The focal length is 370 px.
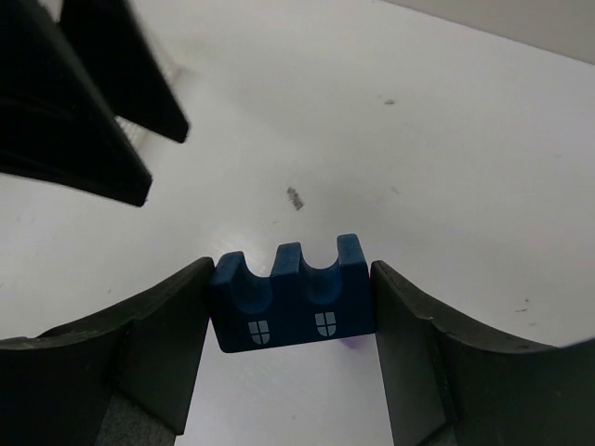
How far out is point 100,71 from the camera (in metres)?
0.194

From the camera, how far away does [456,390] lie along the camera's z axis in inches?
2.48

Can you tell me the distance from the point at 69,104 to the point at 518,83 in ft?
1.519

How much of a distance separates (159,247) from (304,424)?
258mm

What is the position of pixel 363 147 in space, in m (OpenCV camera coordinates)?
(0.069, -0.087, 0.435)

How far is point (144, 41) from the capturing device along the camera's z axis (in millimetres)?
193

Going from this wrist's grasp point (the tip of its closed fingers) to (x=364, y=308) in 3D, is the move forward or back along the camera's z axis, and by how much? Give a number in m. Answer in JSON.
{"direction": "back", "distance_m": 0.022}

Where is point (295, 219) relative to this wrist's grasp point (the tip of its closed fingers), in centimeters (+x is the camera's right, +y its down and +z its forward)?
(-0.6, -2.0, 27.1)

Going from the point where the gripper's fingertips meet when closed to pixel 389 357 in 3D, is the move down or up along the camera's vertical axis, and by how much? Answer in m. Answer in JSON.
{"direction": "down", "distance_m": 0.024}

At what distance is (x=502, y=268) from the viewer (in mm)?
357

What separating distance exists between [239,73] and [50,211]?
32.3 cm

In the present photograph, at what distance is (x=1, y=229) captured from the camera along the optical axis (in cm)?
50.2

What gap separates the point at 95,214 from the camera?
1.573 ft

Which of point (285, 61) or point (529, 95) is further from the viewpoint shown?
point (285, 61)

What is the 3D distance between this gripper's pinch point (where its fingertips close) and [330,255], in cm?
25.1

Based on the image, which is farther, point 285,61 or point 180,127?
point 285,61

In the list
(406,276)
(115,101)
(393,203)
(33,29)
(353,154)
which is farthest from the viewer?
(353,154)

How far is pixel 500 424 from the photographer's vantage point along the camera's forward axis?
2.16 inches

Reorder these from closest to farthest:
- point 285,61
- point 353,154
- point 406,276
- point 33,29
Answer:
1. point 33,29
2. point 406,276
3. point 353,154
4. point 285,61

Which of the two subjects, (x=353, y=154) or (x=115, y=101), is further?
(x=353, y=154)

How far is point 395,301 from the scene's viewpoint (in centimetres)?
10.5

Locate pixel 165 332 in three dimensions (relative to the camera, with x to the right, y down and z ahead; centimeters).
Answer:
(-3.7, 3.0, 9.6)

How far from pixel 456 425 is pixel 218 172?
0.430 metres

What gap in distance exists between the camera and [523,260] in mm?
356

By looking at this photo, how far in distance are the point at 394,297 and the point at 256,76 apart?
467mm

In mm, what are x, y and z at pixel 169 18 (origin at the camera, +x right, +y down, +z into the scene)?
(-220, -328, 585)

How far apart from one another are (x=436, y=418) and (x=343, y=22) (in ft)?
1.772
